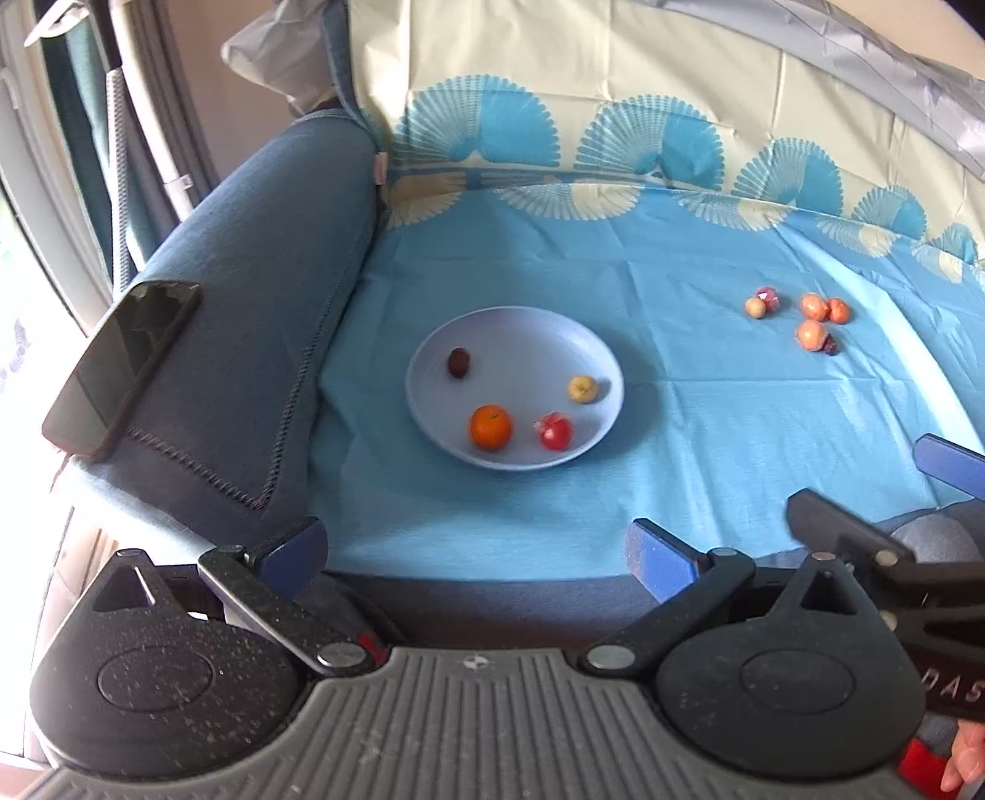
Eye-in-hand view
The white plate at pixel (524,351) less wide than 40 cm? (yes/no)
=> Yes.
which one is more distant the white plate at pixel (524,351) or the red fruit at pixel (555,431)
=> white plate
